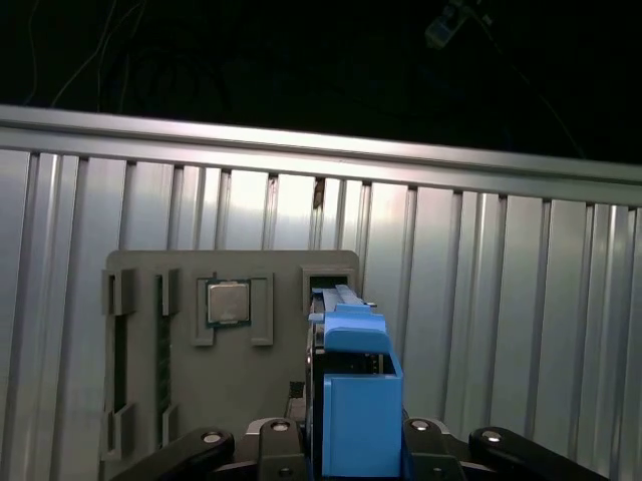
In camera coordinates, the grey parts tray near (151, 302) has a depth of 32.2 cm.
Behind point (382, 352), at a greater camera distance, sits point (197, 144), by 22.4 cm.
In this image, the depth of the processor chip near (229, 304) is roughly 31.7 cm.
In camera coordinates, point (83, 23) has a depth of 116.0 cm.
